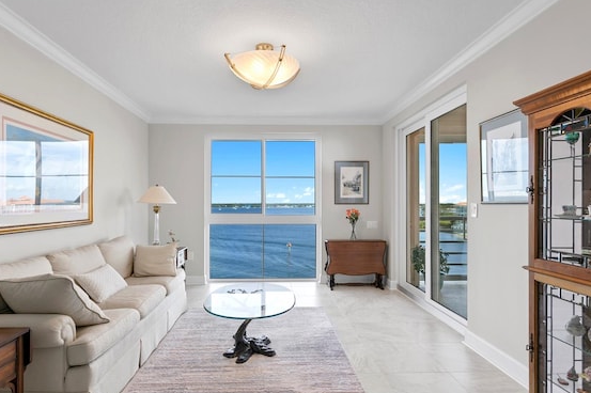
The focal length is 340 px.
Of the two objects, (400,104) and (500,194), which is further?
(400,104)

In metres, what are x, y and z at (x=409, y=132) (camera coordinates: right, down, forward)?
(1.61, -0.89, 4.90)

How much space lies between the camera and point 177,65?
3318 millimetres

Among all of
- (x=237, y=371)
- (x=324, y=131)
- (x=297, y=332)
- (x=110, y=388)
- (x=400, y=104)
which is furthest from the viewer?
(x=324, y=131)

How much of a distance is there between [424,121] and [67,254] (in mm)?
4081

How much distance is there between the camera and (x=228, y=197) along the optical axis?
5.50 metres

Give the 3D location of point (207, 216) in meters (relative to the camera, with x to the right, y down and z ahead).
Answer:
(-1.40, 0.31, 5.43)

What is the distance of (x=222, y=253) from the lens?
5572 mm

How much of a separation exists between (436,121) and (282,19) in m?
2.34

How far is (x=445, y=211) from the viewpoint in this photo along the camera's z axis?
3879 mm

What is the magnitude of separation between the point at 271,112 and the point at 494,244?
3421 mm

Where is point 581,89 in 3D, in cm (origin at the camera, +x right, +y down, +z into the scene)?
(123, -46, 152)

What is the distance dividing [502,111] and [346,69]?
146 cm

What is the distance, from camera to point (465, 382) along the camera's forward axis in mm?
2506

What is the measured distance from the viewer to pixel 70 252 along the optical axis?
9.73 feet

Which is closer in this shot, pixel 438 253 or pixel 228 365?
pixel 228 365

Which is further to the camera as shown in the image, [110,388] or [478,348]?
[478,348]

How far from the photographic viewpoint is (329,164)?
217 inches

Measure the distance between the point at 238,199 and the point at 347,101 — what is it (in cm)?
226

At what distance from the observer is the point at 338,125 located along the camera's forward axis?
5519 mm

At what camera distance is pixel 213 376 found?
2.53 meters

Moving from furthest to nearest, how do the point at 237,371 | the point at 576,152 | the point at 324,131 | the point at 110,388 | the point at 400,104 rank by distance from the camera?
1. the point at 324,131
2. the point at 400,104
3. the point at 237,371
4. the point at 110,388
5. the point at 576,152

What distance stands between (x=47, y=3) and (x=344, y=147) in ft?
13.5
